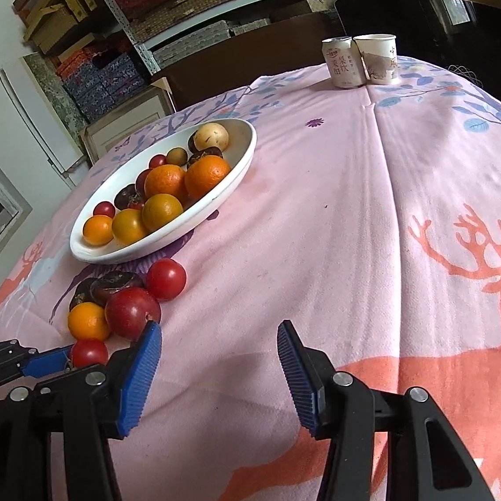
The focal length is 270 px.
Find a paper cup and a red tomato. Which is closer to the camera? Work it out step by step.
Paper cup: pixel (380, 57), depth ≈ 27.9 cm
Red tomato: pixel (165, 274), depth ≈ 19.2 cm
Comparison: 19.2 < 27.9
Closer to the camera: red tomato
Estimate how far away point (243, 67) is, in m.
0.995
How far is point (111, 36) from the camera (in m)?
1.214
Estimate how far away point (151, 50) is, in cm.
104.1
